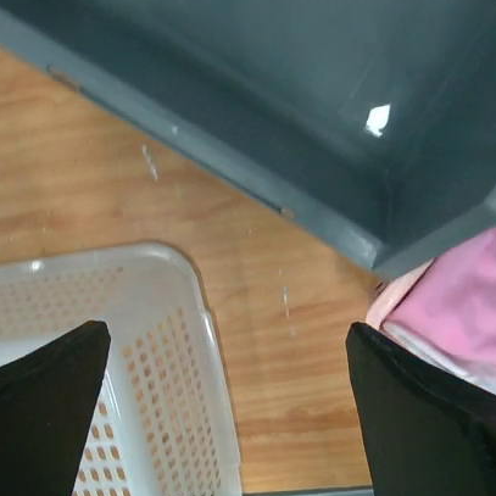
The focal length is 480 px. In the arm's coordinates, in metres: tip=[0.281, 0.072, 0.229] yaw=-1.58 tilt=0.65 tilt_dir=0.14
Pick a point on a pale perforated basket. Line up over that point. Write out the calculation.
Pale perforated basket: at (159, 468)
Spot straight below the gripper: (270, 236)
Error right in the picture ≈ -0.068 m
Error up in the picture ≈ -0.147 m
Picture right, in the arm's axes = (cos(yaw), sin(yaw)) = (cos(-1.58), sin(-1.58)) = (-0.009, -1.000)
Picture up, in the arm's axes = (-sin(yaw), cos(yaw)) = (1.000, -0.009)
Move = error right × picture right + error up × picture up = -0.068 × (-0.009, -1.000) + (-0.147) × (1.000, -0.009) = (-0.146, 0.069) m
Goal = tip + move = (0.281, 0.072) + (-0.146, 0.069) = (0.135, 0.141) m
Distance to move = √((-0.146)² + 0.069²) = 0.161 m
Already lined up (within 0.02 m)? 0.161 ≥ 0.02, so no
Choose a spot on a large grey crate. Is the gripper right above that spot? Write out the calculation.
Large grey crate: at (272, 82)
Spot straight below the gripper: (270, 236)
Error right in the picture ≈ 0.001 m
Error up in the picture ≈ 0.108 m
Picture right, in the arm's axes = (cos(yaw), sin(yaw)) = (cos(-1.58), sin(-1.58)) = (-0.009, -1.000)
Picture up, in the arm's axes = (-sin(yaw), cos(yaw)) = (1.000, -0.009)
Move = error right × picture right + error up × picture up = 0.001 × (-0.009, -1.000) + 0.108 × (1.000, -0.009) = (0.108, -0.002) m
Goal = tip + move = (0.281, 0.072) + (0.108, -0.002) = (0.389, 0.070) m
Distance to move = √(0.108² + (-0.002)²) = 0.108 m
Lined up (within 0.02 m)? 0.108 ≥ 0.02, so no
